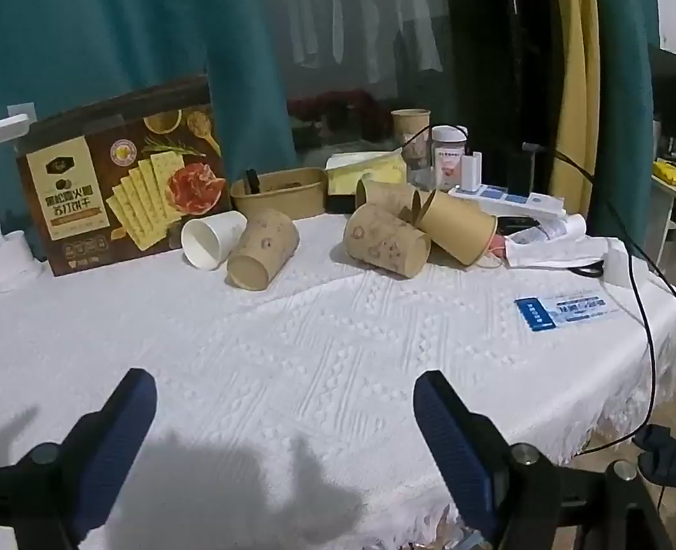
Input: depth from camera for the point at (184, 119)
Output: Around 50.2 centimetres.
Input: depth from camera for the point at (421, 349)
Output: Around 34.4 centimetres.
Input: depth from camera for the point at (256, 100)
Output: Around 60.1 centimetres.
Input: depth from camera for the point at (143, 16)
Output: Around 50.5 centimetres.
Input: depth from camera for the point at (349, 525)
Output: Around 21.5 centimetres.
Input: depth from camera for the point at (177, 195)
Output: Around 54.7 centimetres.
